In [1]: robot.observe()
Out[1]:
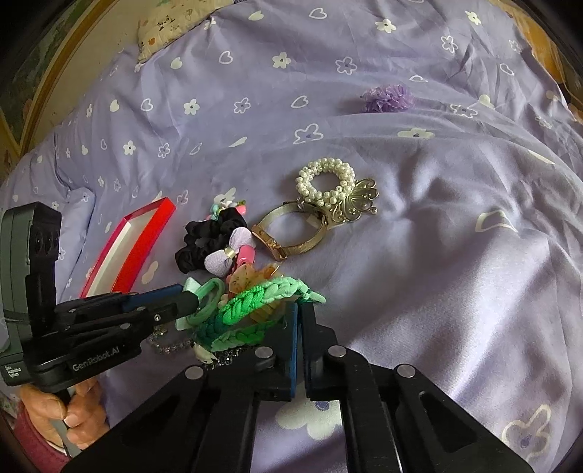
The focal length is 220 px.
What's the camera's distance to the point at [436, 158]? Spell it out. Six inches
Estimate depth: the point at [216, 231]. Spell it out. Eight inches
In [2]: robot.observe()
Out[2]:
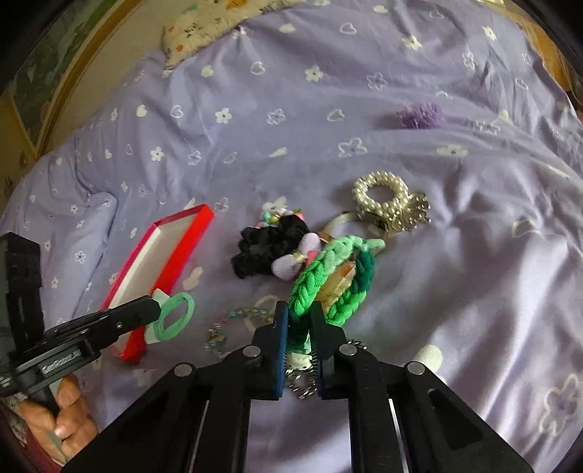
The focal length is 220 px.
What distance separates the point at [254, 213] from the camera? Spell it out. Twelve inches
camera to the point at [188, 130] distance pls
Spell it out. Nineteen inches
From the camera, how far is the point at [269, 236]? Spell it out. Nine inches
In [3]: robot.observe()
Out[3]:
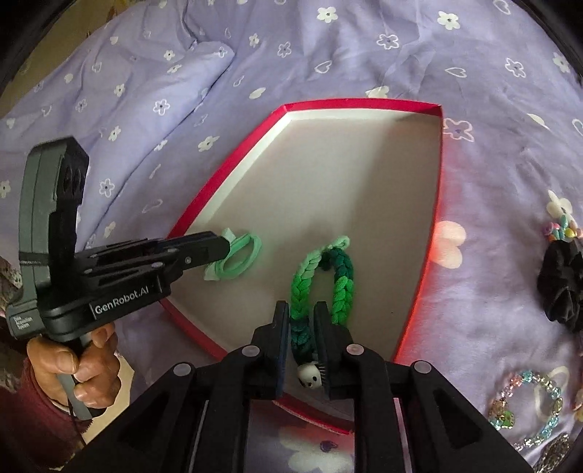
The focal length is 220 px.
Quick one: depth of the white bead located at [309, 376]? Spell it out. Four inches
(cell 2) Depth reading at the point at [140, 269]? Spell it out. Fifteen inches
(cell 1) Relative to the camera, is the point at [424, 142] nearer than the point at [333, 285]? No
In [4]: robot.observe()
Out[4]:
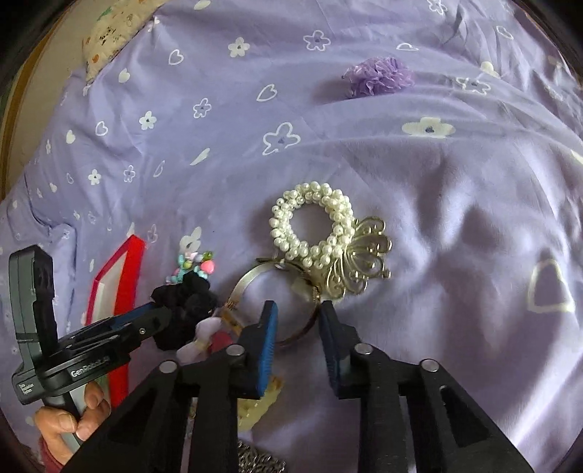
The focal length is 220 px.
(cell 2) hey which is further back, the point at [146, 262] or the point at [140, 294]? The point at [146, 262]
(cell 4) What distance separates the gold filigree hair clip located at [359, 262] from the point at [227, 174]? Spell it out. Seven inches
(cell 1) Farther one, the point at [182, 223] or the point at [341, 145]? The point at [182, 223]
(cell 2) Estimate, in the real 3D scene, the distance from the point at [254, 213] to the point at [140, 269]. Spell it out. Twelve inches
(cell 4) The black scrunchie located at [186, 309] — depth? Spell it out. Six inches
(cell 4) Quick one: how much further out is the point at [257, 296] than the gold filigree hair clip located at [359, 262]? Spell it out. One inch
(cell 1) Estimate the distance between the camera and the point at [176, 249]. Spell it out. Ten inches
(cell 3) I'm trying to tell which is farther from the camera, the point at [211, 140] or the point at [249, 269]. The point at [211, 140]
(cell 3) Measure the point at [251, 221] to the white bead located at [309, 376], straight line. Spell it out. Six inches
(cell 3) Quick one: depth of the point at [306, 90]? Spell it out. Twelve inches
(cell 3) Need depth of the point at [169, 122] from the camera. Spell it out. Eighteen inches
